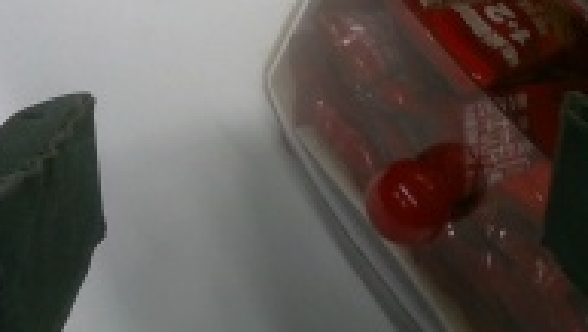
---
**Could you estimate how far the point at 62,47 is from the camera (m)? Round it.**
~0.20m

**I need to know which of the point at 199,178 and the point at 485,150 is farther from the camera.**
the point at 199,178

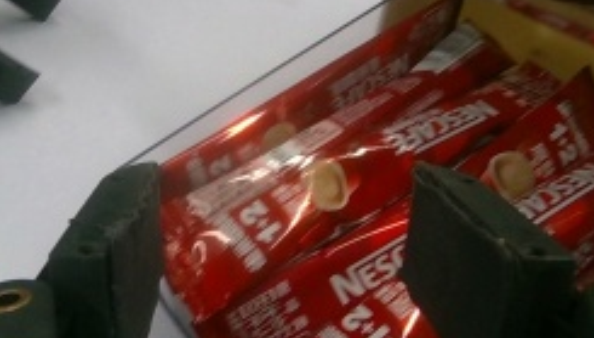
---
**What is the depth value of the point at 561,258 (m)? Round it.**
~0.07m

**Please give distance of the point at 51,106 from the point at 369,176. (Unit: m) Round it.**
~0.18m

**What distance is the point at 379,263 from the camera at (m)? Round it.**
~0.15m

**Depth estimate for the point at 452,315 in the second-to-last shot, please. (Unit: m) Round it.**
~0.16m

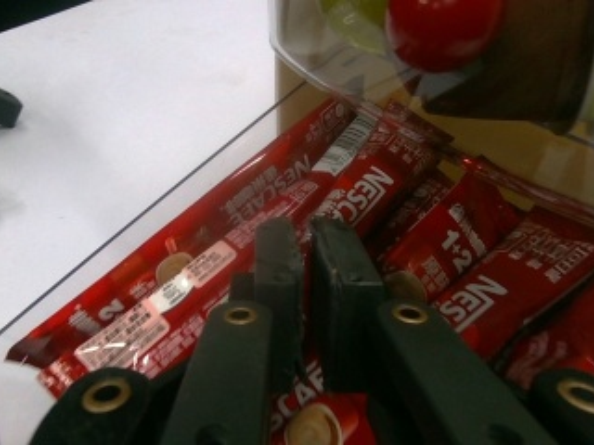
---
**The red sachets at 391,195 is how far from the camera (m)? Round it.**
~0.13m

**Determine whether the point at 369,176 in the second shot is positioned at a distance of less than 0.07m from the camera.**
no

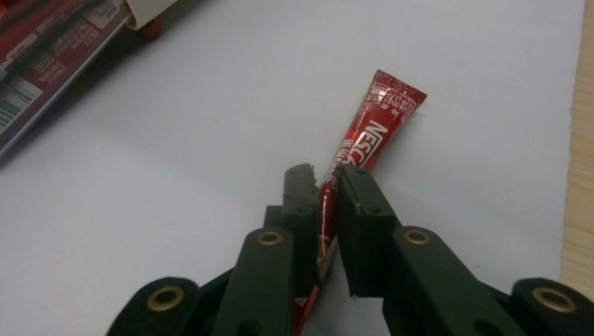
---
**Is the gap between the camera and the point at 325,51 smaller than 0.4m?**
yes

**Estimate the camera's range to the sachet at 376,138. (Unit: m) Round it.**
~0.12m

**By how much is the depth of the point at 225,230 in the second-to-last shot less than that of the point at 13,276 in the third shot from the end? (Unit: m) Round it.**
0.06m

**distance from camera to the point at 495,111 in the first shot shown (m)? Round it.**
~0.14m

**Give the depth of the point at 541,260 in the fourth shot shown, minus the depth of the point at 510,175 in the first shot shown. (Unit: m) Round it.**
-0.03m

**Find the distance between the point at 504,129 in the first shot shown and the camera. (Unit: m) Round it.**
~0.14m

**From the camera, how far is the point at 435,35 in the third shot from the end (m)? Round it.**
~0.21m

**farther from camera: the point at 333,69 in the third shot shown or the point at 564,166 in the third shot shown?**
the point at 333,69 in the third shot shown

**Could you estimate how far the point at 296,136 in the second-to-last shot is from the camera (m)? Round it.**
~0.15m

